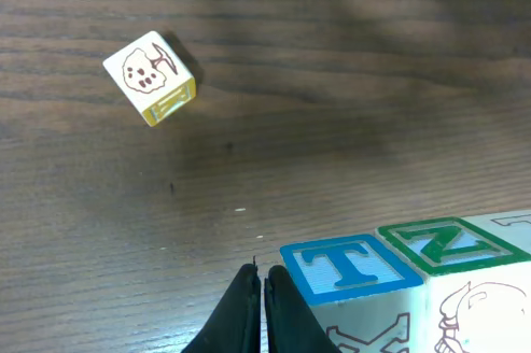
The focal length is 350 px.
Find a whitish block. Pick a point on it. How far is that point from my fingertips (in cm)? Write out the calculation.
Where the fingertips would meet: at (262, 283), depth ≈ 9.5 cm
Whitish block: at (149, 72), depth ≈ 16.3 cm
Forward = object depth - fingertip depth = 16.3 - 9.5 = 6.8 cm
Right of the fingertips ≈ -5.3 cm
Down from the fingertips ≈ -7.4 cm
Straight-line distance = √(forward² + right² + down²) = √(6.8² + (-5.3)² + (-7.4)²) = 11.4 cm
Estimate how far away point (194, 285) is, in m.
0.18
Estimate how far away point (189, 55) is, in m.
0.20
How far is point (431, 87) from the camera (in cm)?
21.8
